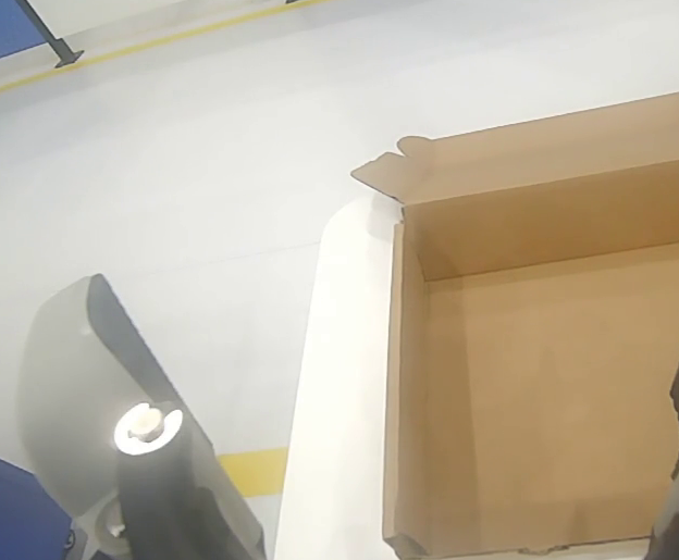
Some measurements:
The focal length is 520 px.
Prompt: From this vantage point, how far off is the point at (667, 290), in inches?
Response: approx. 13.0 inches

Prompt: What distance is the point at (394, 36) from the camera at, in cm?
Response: approx. 235.7 centimetres

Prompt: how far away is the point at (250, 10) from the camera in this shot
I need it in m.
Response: approx. 3.137 metres

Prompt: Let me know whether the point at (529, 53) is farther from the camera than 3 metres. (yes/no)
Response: no

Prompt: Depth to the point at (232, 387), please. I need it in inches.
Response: approx. 56.1 inches

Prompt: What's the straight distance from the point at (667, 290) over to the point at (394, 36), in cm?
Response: approx. 231.4 centimetres

